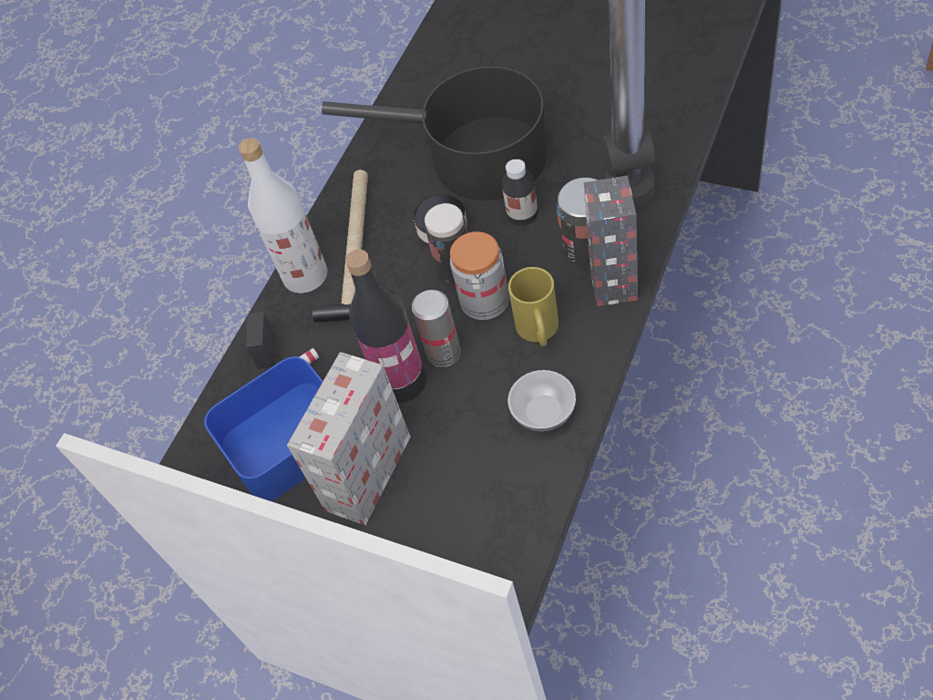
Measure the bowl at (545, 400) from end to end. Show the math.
Real size ≈ 9.6 cm
Edge pixels: (508, 400), (575, 400)
Size in pixels = 575 - 508 = 67 px
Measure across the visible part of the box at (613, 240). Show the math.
Real size ≈ 6.9 cm
Edge pixels: (588, 242), (636, 239)
Size in pixels = √((636 - 588)² + (242 - 239)²) = 48 px
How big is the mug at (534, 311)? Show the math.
Real size ≈ 11.2 cm
Edge pixels: (528, 267), (539, 341)
Size in pixels = √((539 - 528)² + (341 - 267)²) = 75 px
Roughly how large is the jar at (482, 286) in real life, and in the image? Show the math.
Real size ≈ 14.1 cm
Edge pixels: (469, 232), (491, 318)
Size in pixels = √((491 - 469)² + (318 - 232)²) = 89 px
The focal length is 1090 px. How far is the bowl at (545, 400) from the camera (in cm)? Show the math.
Depth = focal length · real size / size in pixels = 1090 · 9.6 / 67 = 156.2 cm
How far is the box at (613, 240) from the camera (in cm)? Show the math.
Depth = focal length · real size / size in pixels = 1090 · 6.9 / 48 = 156.7 cm
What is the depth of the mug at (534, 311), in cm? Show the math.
Depth = focal length · real size / size in pixels = 1090 · 11.2 / 75 = 162.8 cm
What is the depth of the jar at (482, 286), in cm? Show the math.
Depth = focal length · real size / size in pixels = 1090 · 14.1 / 89 = 172.7 cm
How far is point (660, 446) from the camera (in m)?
2.272
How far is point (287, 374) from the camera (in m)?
1.630
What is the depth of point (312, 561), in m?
1.396
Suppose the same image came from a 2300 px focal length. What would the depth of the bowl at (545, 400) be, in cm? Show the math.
Depth = focal length · real size / size in pixels = 2300 · 9.6 / 67 = 329.6 cm
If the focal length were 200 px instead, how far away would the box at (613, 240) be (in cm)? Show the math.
Depth = focal length · real size / size in pixels = 200 · 6.9 / 48 = 28.8 cm
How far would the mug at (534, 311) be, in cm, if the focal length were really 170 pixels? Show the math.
Depth = focal length · real size / size in pixels = 170 · 11.2 / 75 = 25.4 cm
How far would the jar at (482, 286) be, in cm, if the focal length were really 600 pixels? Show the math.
Depth = focal length · real size / size in pixels = 600 · 14.1 / 89 = 95.1 cm
